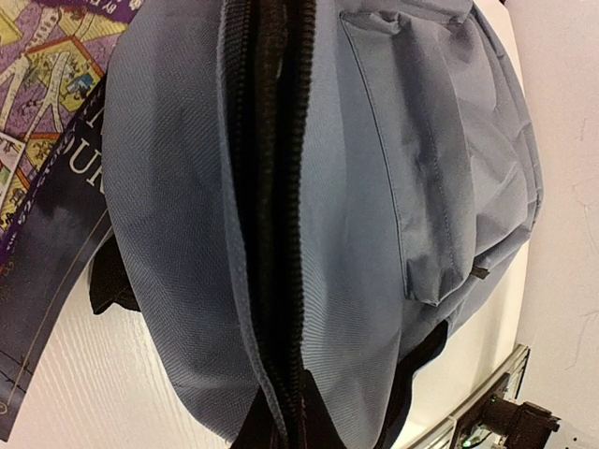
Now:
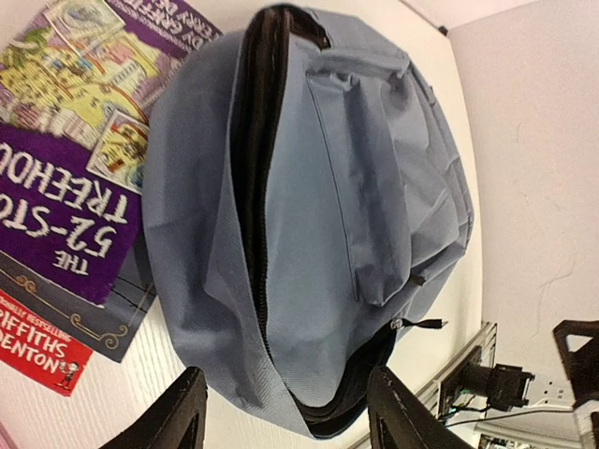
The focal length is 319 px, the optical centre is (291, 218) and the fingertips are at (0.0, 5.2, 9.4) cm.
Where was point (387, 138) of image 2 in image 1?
[449, 96]
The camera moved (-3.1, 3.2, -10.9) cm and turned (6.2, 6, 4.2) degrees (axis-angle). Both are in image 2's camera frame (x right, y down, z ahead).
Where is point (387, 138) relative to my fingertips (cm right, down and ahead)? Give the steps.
Same point in image 1: (449, 96)
Lens distortion: too large to triangulate
Depth ~ 26.7 cm
Right of the camera ~ 8.4 cm
Down from the camera ~ -7.0 cm
From the fingertips = (right, down, depth) - fingertips = (8.4, -7.0, 26.7) - (0.0, 5.2, 9.4) = (8.4, -12.2, 17.3) cm
Between the fingers? no
